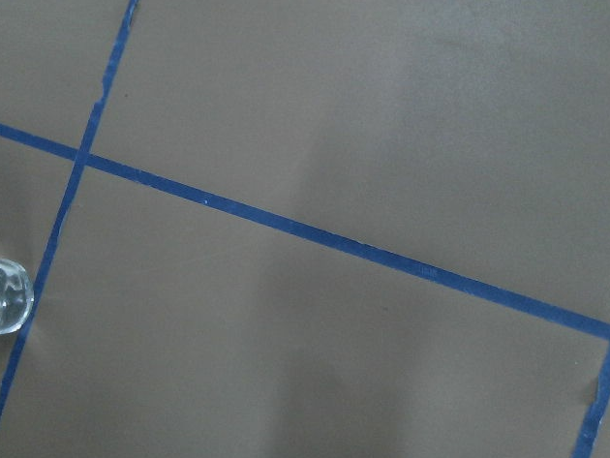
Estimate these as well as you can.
**Question:** Guess how far the spot at [502, 296] is from the lens. Measure in centimetres. Leave out the unit.
**Answer:** 29.0

**Question:** What distance separates the spot at [409, 188] from the camera in centimetres? Leave out the unit.
**Answer:** 30.5

**Question:** Seen from the camera, which is farther off, the spot at [461, 387] or the spot at [113, 274]?
**Answer:** spot at [113, 274]

**Question:** What's the distance from my viewpoint to the spot at [163, 437] in centimetres? Leave out the unit.
**Answer:** 33.0

